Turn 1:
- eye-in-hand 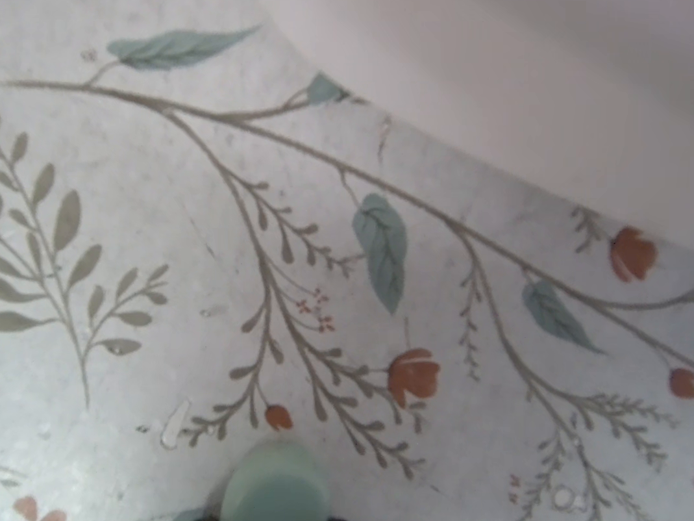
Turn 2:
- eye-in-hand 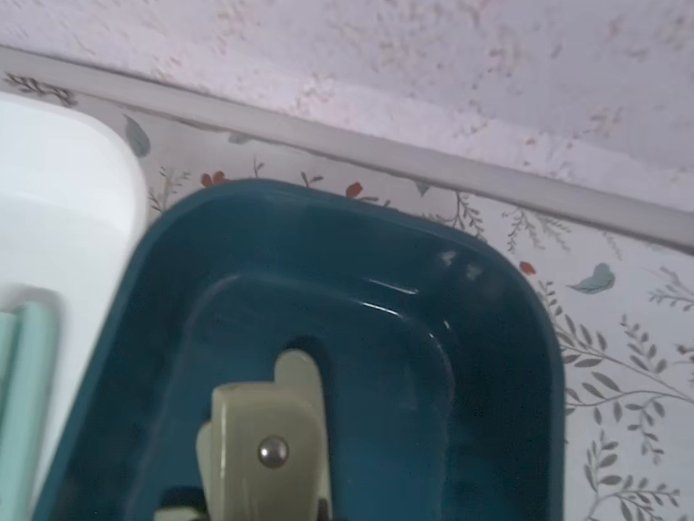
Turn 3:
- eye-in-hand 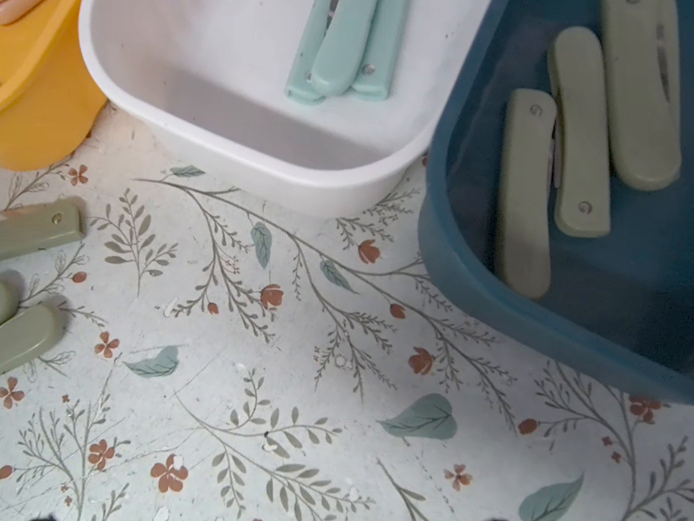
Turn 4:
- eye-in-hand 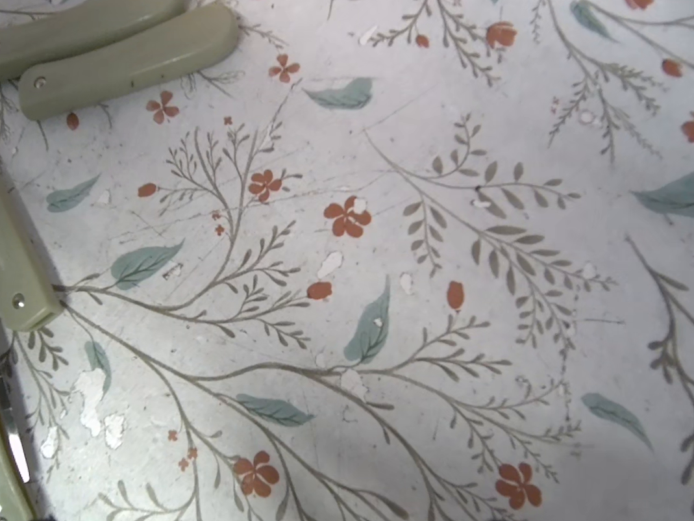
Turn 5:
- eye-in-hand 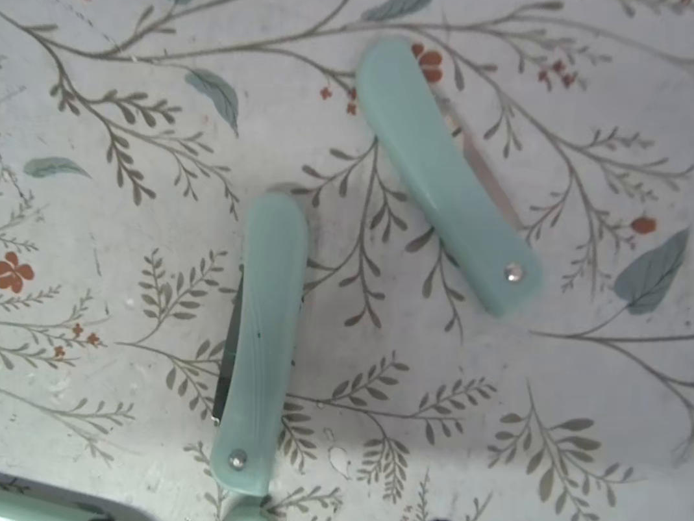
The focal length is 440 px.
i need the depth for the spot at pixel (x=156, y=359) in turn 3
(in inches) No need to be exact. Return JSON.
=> {"estimate_in": 8}
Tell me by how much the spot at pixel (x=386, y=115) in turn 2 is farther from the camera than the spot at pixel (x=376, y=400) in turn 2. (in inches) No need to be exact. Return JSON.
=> {"estimate_in": 3}
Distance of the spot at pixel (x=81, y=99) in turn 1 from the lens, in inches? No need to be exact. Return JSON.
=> {"estimate_in": 3}
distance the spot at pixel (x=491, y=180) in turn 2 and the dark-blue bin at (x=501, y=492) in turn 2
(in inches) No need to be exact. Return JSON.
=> {"estimate_in": 7}
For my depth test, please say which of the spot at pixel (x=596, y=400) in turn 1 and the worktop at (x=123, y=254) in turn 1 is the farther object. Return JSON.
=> {"estimate": "spot at pixel (x=596, y=400) in turn 1"}
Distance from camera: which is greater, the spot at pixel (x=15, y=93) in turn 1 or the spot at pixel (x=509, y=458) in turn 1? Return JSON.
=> {"estimate": "spot at pixel (x=509, y=458) in turn 1"}
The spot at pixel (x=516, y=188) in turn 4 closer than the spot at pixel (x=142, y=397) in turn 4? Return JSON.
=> {"estimate": false}
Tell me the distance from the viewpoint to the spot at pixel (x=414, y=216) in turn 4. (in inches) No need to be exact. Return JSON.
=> {"estimate_in": 7}
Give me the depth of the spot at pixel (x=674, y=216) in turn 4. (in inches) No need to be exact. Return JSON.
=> {"estimate_in": 7}
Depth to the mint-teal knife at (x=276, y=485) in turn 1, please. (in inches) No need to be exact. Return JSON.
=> {"estimate_in": 3}
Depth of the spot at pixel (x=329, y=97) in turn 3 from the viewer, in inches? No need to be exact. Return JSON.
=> {"estimate_in": 10}
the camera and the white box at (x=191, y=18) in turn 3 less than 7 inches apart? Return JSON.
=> {"estimate": false}
